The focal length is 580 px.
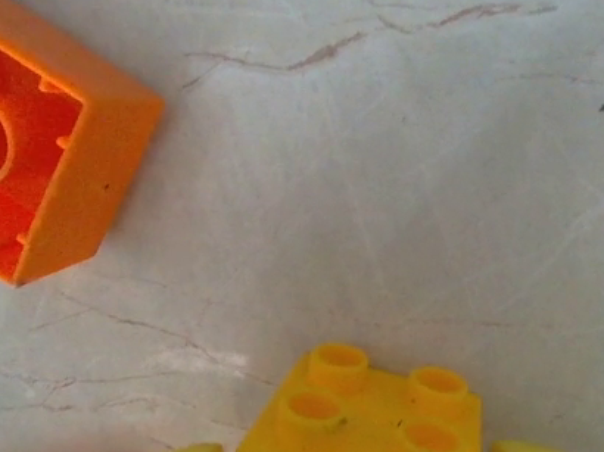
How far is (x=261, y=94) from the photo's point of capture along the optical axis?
9.5 centimetres

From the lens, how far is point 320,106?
0.305ft

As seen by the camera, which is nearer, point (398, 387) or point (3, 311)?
point (398, 387)

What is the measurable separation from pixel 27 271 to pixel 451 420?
2.63 inches

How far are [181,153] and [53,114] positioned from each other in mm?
21

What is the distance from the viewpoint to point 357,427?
0.080 m

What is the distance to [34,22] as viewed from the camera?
3.86 inches

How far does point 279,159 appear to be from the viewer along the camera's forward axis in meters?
0.097

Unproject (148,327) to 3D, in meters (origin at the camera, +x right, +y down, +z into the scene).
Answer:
(-0.029, 0.019, 0.111)

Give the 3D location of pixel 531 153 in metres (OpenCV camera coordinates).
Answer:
(0.034, -0.011, 0.085)

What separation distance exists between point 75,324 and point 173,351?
0.021 metres

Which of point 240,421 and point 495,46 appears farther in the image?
point 240,421

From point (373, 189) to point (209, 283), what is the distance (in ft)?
0.113

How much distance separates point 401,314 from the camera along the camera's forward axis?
0.096m

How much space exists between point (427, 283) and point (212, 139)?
0.043 metres

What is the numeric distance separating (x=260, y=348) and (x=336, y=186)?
0.108 ft

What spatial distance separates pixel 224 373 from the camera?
4.25 inches

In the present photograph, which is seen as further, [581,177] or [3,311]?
[3,311]

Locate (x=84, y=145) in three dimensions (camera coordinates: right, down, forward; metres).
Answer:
(-0.030, -0.011, 0.083)

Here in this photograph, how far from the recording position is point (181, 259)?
0.106 meters

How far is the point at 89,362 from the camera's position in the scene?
0.116 meters
